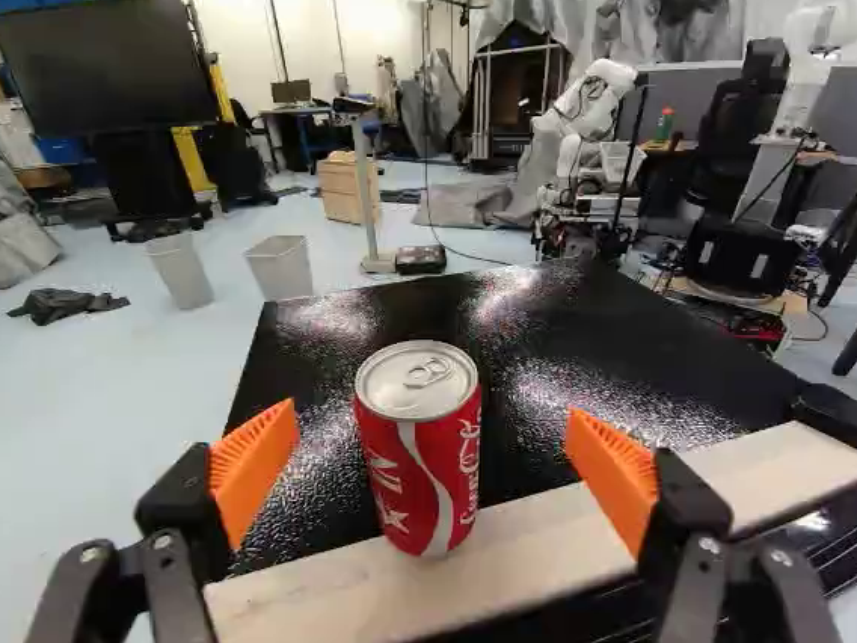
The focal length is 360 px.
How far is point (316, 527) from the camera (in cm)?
22.5
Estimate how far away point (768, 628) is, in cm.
9.4
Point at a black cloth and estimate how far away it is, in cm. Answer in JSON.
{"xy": [47, 305], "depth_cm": 213.4}
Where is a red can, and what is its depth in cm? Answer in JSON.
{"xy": [418, 391], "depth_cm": 15.2}
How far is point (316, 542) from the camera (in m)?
0.22
